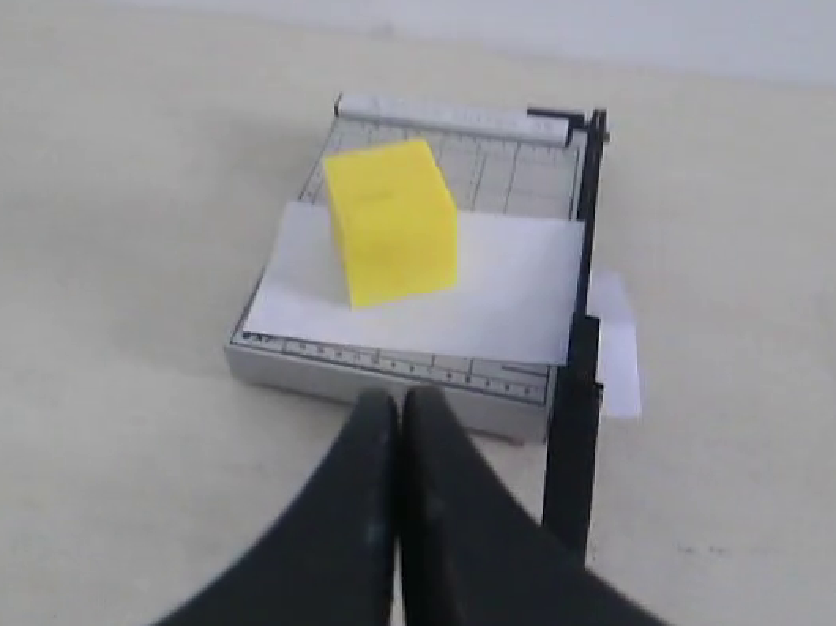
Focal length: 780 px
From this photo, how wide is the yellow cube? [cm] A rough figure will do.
7 cm
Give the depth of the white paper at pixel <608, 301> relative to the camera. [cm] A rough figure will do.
48 cm
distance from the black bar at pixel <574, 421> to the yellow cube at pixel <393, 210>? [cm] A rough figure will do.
14 cm
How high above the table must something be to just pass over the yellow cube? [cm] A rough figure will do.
10 cm
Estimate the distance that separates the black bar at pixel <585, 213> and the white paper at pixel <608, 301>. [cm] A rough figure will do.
6 cm
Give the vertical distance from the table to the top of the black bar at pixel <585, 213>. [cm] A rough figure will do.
5 cm
